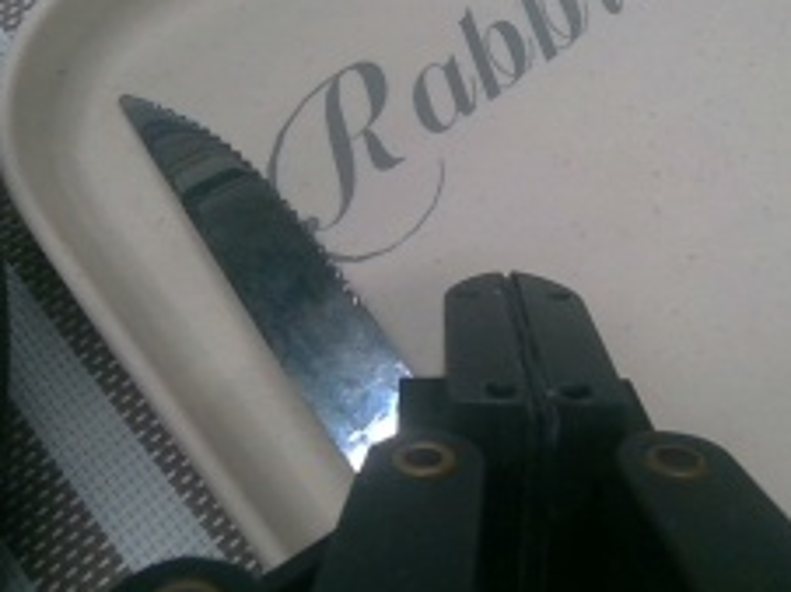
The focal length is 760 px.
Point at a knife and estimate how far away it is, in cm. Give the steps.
Pixel: (316, 324)
Opposite edges: (233, 286), (311, 231)
Span in the image = sqrt((311 - 233)^2 + (286 - 231)^2) = 95 px
Actual span ≈ 1.5 cm
Distance = focal length * actual span / span in the image = 760 * 1.5 / 95 = 12.0 cm
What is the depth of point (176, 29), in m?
0.133
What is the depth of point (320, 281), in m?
0.118
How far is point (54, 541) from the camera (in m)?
0.109
